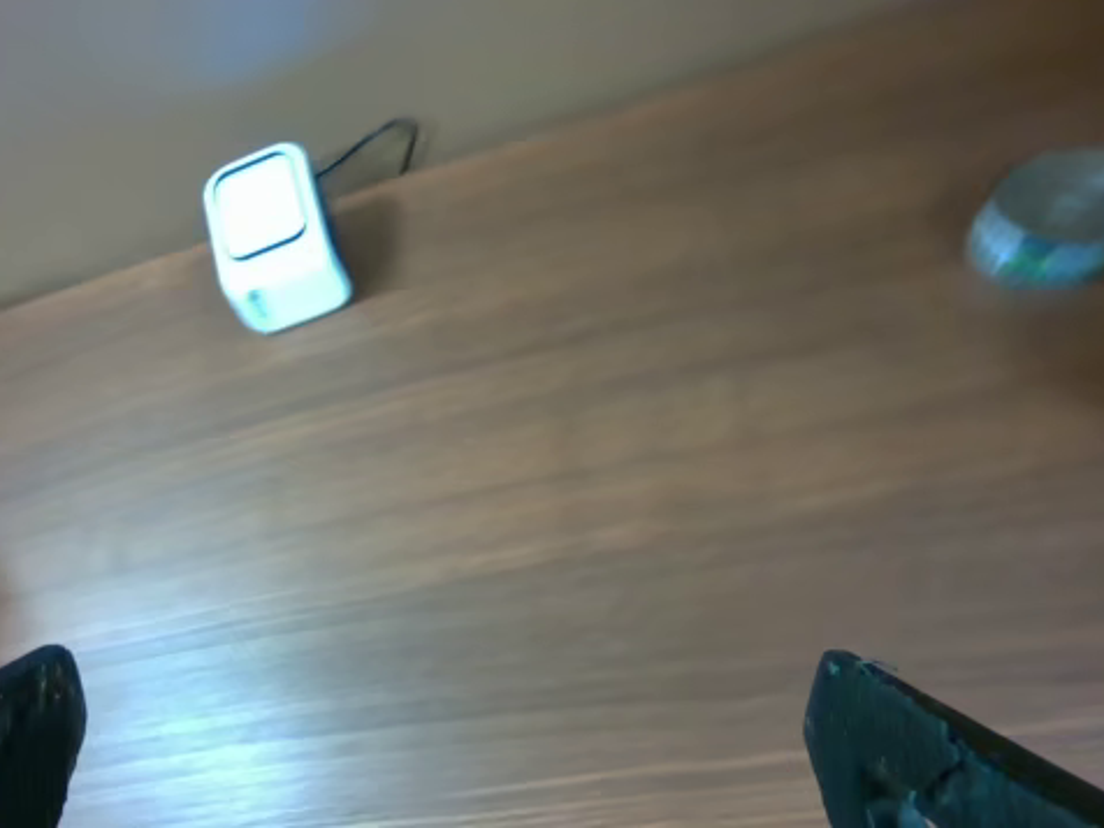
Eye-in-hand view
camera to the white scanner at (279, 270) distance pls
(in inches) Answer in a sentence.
From the lens, the white scanner at (279, 270) is about 22.5 in away.
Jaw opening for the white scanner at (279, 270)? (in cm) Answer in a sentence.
To fit around the white scanner at (279, 270), the fingers should spread 9.5 cm.
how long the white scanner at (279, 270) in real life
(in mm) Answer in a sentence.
The real-world length of the white scanner at (279, 270) comes to approximately 139 mm.
